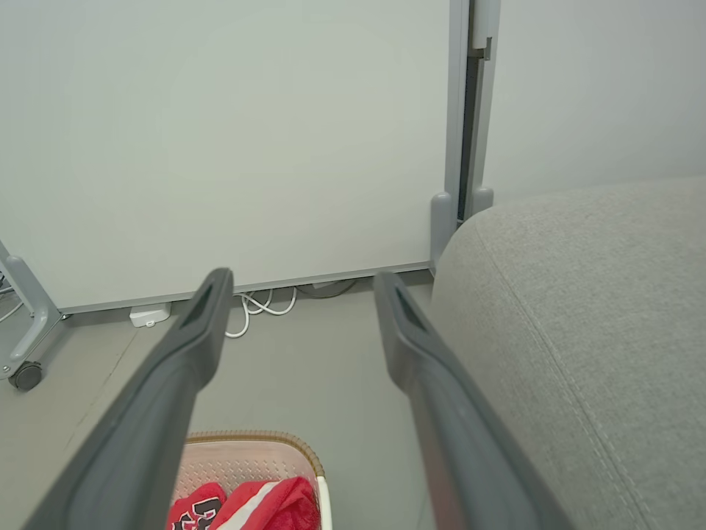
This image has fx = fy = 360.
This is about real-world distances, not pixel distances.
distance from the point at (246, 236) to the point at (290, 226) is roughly 9.9 cm
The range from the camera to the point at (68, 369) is 74.4 cm.
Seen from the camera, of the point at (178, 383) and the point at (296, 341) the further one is the point at (296, 341).
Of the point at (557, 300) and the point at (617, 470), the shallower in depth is the point at (617, 470).
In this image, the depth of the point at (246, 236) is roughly 75.3 cm.
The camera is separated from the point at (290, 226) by 75.0 cm.
